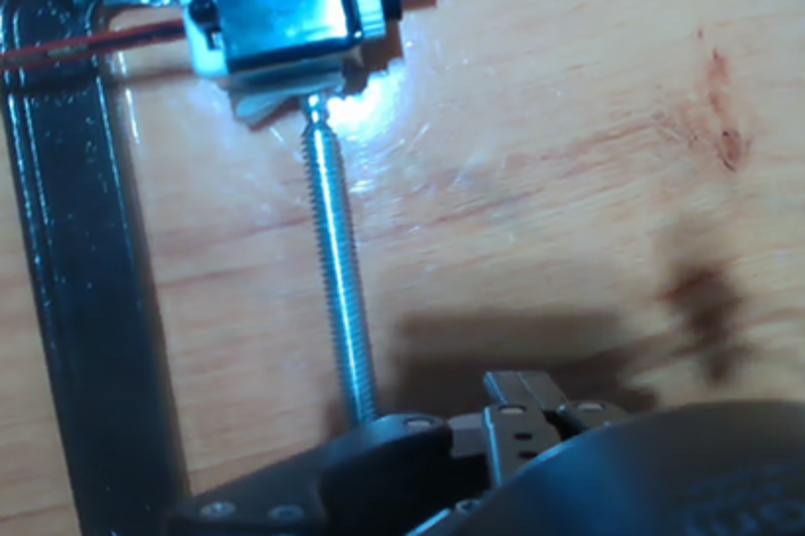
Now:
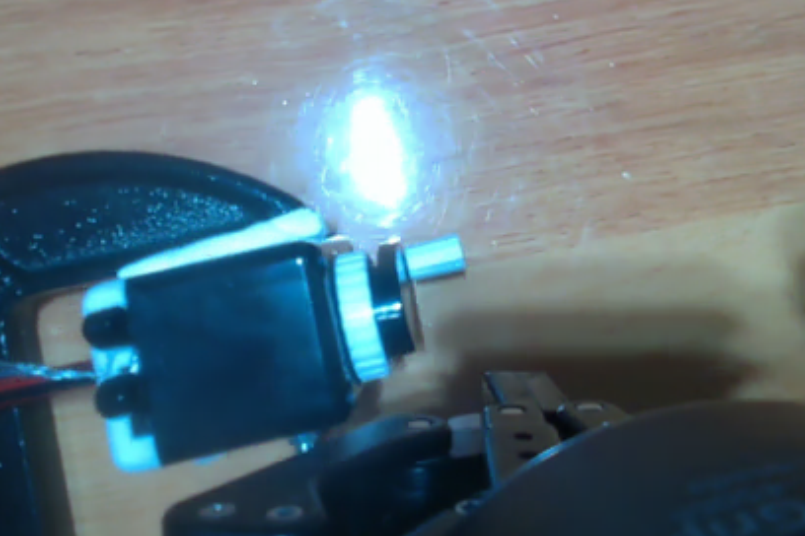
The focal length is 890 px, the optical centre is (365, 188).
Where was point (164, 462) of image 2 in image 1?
[230, 69]
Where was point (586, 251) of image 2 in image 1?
out of view
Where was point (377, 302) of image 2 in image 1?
out of view
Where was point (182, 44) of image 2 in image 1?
out of view
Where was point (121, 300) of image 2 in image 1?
out of view
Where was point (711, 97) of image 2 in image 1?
out of view
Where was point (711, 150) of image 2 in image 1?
out of view
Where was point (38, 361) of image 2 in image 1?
[109, 58]
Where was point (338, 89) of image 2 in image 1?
out of view
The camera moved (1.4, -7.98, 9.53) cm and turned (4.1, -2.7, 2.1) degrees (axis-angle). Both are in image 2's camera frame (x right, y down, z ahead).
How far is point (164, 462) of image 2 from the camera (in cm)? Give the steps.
Match in image 1: (230, 69)
Lens distortion: small
Corrected for the turn = (230, 69) rotated by (-4.1, 2.7, -2.1) degrees = (270, 138)
Parallax in y = 138 - 462 = -324 px
Pixels from centre = 138 - 188 = -50 px
Depth = (focal length * move down - pixels from centre * move ahead) / parallax = (890 * (-7.98) - (-50) * 9.53) / (-324) = (-7102.2 - (-476.5)) / (-324) = -6625.7 / (-324) = 20.4 cm
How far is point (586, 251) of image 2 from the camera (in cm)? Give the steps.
Match in image 1: out of view, so can't triangulate
Estimated depth ~ 28.5 cm
